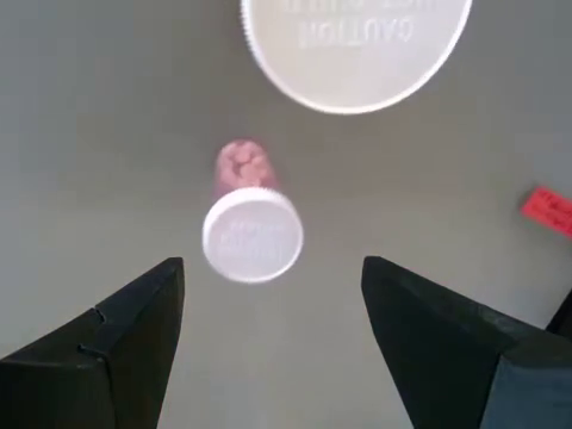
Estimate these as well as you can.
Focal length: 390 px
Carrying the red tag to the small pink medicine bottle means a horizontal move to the left in the frame.
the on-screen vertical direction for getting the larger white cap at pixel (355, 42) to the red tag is down
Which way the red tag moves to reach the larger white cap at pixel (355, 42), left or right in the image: left.
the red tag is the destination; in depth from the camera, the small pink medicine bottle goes farther
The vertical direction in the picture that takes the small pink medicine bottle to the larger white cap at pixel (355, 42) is up.
